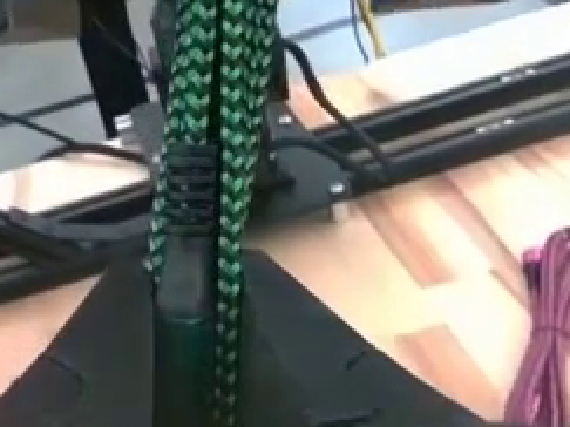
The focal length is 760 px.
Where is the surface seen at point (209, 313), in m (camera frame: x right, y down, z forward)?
(-0.009, 0.012, 0.092)

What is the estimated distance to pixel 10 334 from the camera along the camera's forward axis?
19.69 inches

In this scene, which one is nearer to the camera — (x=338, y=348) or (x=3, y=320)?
(x=338, y=348)

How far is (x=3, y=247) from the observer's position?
19.77 inches

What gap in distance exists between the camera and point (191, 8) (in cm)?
8.7

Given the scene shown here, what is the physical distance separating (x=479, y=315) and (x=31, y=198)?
364 millimetres

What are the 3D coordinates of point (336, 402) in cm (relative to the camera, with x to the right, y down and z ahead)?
(0.4, 1.6, 6.9)

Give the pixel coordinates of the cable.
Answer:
[219, 12]

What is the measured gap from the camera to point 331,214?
0.559 meters

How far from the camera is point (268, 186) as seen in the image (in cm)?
55.3

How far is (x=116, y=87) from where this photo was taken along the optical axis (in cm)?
99.0

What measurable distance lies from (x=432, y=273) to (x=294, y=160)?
0.429 feet

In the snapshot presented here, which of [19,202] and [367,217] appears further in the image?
[19,202]

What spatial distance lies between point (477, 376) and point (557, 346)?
0.137ft

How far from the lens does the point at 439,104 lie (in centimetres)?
61.9

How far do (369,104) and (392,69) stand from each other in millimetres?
64

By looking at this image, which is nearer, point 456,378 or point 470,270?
point 456,378

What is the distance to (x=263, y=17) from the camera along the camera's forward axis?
9.0 cm
